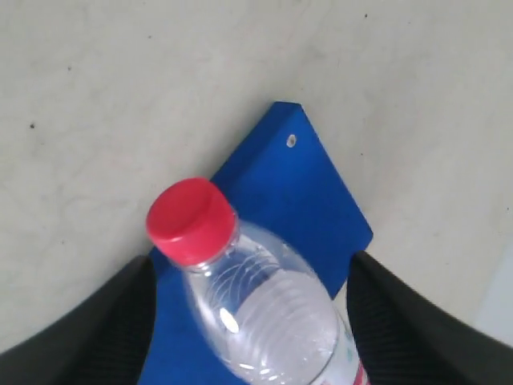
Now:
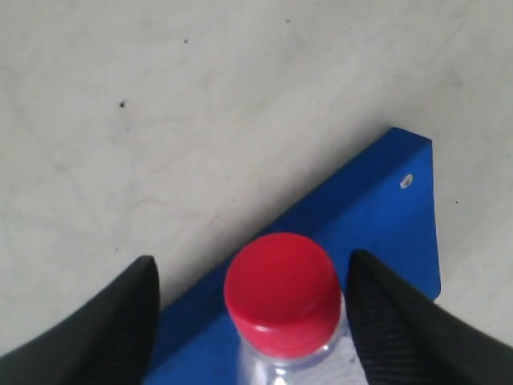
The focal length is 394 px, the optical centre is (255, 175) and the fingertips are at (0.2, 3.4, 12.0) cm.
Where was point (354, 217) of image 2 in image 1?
[254, 178]
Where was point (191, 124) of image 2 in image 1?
[95, 131]
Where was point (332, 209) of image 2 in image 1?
[234, 176]
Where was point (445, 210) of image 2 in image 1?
[353, 164]
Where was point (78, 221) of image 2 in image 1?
[22, 224]
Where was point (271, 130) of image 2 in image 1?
[165, 123]
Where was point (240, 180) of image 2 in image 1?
[152, 169]
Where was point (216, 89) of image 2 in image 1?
[107, 99]
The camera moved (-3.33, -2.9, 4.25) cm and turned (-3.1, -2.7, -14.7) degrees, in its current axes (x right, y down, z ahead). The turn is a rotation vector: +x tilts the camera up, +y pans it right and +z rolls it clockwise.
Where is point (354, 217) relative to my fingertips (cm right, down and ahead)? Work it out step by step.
Same point in image 1: (254, 178)
Lens distortion: small
Without the rotation = (254, 178) rotated by (3.1, 2.7, 14.7) degrees = (274, 159)
Disparity in x = 274 - 354 = -80 px
Pixels from centre = 274 - 255 = 19 px
Depth = (focal length * move right - pixels from centre * move ahead) / disparity = (394 * (-3.33) - 19 * 4.25) / (-80) = (-1312.02 - 80.75) / (-80) = -1392.77 / (-80) = 17.4 cm
Right of the camera = (x - centre x) * depth / focal length = (354 - 255) * 17.4 / 394 = 4.4 cm
Down from the camera = (y - centre y) * depth / focal length = (217 - 175) * 17.4 / 394 = 1.9 cm
Offset = (right, down, depth) - fingertips = (4.4, 1.9, 17.4) - (0.2, 3.4, 12.0) = (4.2, -1.5, 5.4) cm
Between the fingers? no
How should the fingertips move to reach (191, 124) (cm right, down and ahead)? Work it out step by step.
Same point in image 1: (95, 131)
Lens distortion: small
Without the rotation = (95, 131) rotated by (3.1, 2.7, 14.7) degrees = (133, 74)
Disparity in x = 133 - 191 = -58 px
Pixels from centre = 133 - 255 = -122 px
Depth = (focal length * move right - pixels from centre * move ahead) / disparity = (394 * (-3.33) - (-122) * 4.25) / (-58) = (-1312.02 - (-518.5)) / (-58) = -793.52 / (-58) = 13.7 cm
Right of the camera = (x - centre x) * depth / focal length = (191 - 255) * 13.7 / 394 = -2.2 cm
Down from the camera = (y - centre y) * depth / focal length = (124 - 175) * 13.7 / 394 = -1.8 cm
Offset = (right, down, depth) - fingertips = (-2.2, -1.8, 13.7) - (0.2, 3.4, 12.0) = (-2.4, -5.2, 1.7) cm
Between the fingers? no
